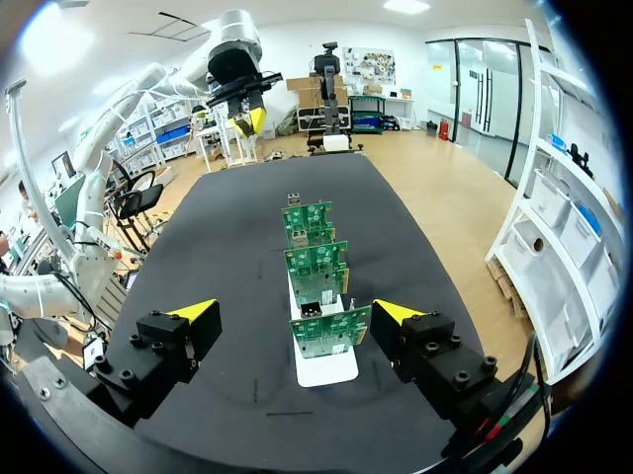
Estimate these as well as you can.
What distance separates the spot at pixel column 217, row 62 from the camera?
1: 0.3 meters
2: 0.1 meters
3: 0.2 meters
3: 0.2 meters
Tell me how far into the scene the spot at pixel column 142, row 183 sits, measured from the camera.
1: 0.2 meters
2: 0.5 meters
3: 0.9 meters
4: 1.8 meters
4: 1.8 meters
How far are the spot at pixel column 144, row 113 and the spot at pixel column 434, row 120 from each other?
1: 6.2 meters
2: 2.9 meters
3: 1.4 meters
1: 6.2 meters
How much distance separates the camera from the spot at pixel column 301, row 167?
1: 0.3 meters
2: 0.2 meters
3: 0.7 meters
3: 0.7 meters
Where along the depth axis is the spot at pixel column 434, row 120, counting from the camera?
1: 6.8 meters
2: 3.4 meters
2: 3.4 meters
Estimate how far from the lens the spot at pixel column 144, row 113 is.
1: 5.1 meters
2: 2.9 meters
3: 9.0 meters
2: 2.9 meters
